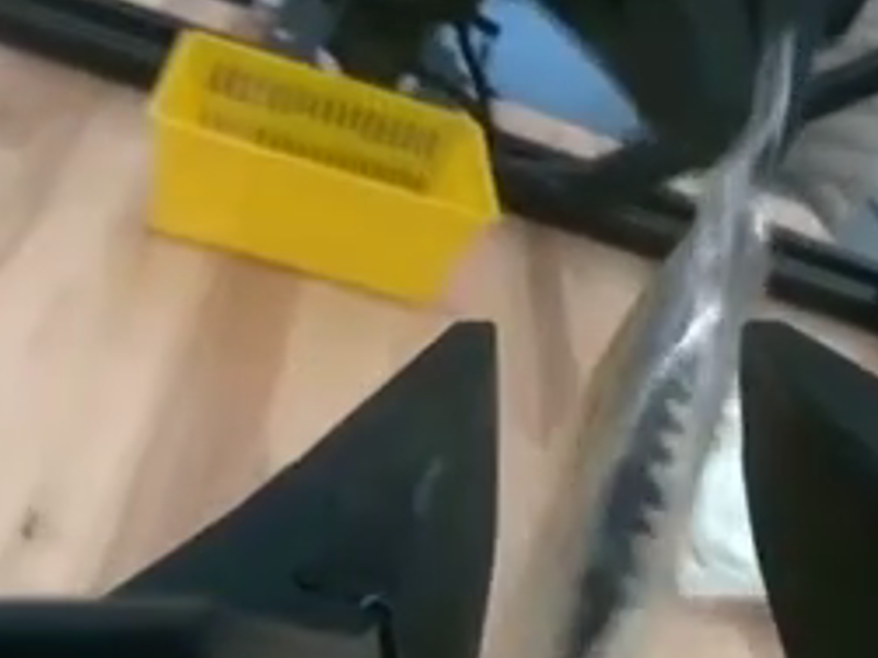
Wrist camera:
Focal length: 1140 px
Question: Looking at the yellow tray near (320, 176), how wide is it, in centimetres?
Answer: 14.7 centimetres

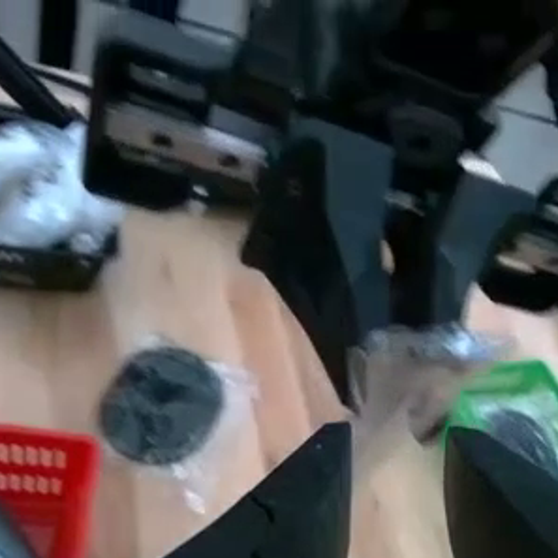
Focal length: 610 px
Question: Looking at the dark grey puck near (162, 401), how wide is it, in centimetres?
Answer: 7.4 centimetres

